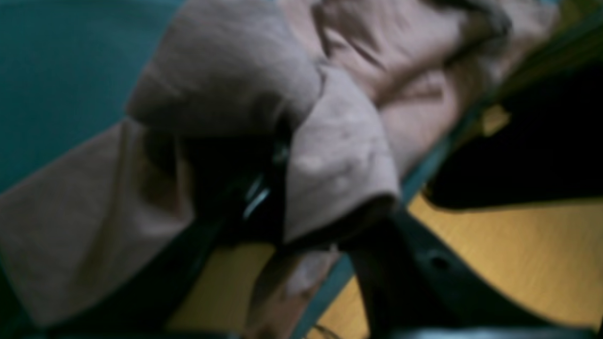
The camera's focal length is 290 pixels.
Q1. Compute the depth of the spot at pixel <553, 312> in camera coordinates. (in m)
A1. About 1.155 meters from the camera.

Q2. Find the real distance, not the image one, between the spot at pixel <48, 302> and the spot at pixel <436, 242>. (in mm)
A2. It's about 173 millimeters.

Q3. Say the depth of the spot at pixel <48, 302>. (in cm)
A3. The camera is 13.8 centimeters from the spot at pixel <48, 302>.

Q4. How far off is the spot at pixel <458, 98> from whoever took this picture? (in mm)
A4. 235 millimeters or so.

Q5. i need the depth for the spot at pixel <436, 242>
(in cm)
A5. The depth is 6.5 centimeters.

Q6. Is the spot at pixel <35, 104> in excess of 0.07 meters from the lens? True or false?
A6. true

